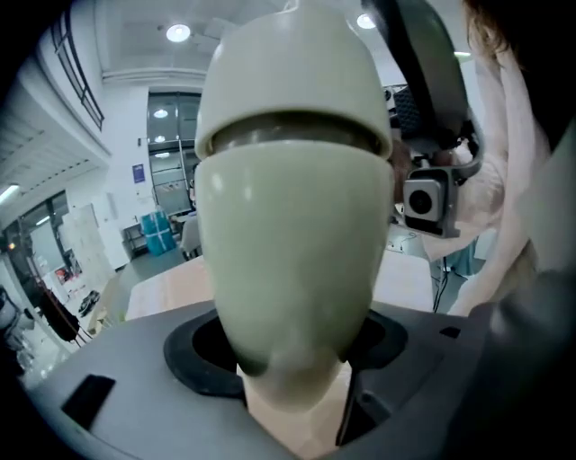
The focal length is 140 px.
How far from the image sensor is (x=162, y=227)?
7.443ft

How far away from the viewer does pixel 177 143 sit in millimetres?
2895

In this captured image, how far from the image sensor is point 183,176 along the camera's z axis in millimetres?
3179

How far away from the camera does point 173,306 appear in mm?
253

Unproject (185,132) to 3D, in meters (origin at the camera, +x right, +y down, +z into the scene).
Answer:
(-3.101, -2.920, 2.988)

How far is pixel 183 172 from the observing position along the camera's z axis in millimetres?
3148

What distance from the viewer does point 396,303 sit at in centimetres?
21.2

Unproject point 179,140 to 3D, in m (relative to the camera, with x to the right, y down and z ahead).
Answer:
(-3.176, -2.583, 2.895)

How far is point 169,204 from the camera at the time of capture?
115.84 inches

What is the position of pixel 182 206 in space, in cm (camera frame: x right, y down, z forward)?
(-297.2, -64.3, 320.1)

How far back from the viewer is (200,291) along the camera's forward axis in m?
0.310

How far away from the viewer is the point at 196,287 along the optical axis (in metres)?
0.327
